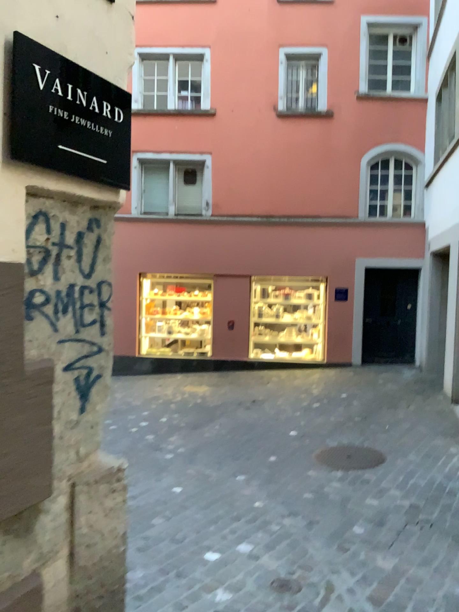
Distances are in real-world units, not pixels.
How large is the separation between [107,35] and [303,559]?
3073 millimetres

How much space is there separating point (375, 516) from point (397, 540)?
384 millimetres

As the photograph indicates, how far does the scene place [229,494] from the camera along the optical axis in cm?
428

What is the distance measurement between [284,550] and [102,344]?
2.04 meters

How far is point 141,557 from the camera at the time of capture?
315 cm

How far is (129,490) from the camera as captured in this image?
440cm

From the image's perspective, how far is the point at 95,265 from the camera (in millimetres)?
2105

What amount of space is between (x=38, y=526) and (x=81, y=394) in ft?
1.64

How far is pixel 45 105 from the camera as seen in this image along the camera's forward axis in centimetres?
171

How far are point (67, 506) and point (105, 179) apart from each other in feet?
4.25

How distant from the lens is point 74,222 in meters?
1.99

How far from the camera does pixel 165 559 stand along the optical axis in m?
3.12

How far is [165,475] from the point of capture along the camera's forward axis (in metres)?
4.77

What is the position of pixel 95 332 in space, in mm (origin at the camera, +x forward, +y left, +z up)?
(2143, 558, -139)

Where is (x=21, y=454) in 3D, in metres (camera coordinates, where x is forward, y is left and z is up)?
(1.77, 0.72, -0.54)

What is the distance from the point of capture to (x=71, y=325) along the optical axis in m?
2.01

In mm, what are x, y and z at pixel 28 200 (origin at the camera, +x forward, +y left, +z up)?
(1772, 694, 342)
